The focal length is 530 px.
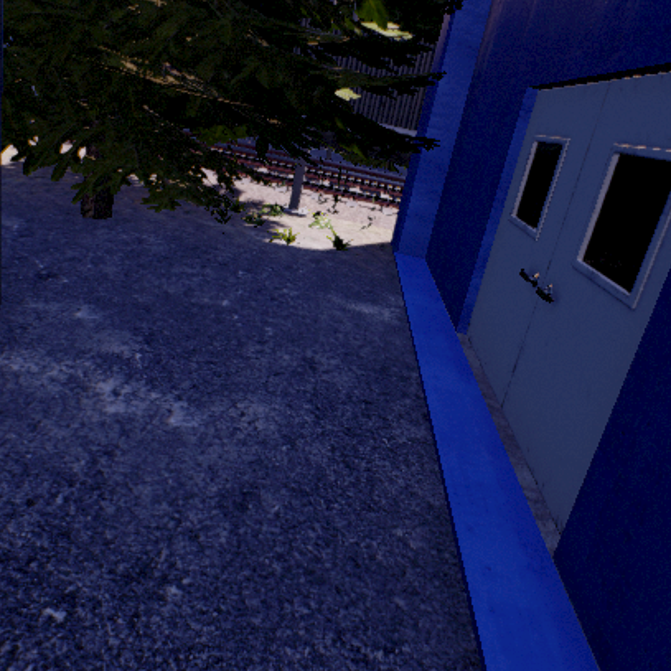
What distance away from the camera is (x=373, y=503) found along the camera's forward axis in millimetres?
3031

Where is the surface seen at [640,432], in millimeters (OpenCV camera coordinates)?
(1300, 402, 2244)

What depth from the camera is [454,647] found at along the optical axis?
234cm

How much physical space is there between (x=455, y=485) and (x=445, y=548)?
1.57 ft

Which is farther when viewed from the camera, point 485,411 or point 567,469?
point 485,411

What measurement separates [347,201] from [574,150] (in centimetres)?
807

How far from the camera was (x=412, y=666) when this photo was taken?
2.23 meters

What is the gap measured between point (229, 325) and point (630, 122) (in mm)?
3436

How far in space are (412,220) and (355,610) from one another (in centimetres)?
653

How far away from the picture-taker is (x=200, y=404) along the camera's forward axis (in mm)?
3574

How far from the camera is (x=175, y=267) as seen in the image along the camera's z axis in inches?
230

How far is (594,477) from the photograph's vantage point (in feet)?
8.36

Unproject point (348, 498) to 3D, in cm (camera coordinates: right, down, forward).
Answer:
(8, 88, 303)

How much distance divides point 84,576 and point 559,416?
8.52 feet

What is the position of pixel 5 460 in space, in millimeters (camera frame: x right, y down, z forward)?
(-1652, 611, 2809)

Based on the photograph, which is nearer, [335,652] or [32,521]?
[335,652]

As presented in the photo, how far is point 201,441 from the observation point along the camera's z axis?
10.6ft

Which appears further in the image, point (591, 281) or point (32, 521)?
point (591, 281)

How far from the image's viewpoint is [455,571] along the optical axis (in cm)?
271

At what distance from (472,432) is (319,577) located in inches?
67.6

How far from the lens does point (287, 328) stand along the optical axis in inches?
194

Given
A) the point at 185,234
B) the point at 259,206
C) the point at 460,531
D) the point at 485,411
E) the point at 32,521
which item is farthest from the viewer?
the point at 259,206

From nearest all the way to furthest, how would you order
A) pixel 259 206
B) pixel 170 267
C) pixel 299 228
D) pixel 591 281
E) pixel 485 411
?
pixel 591 281 < pixel 485 411 < pixel 170 267 < pixel 299 228 < pixel 259 206
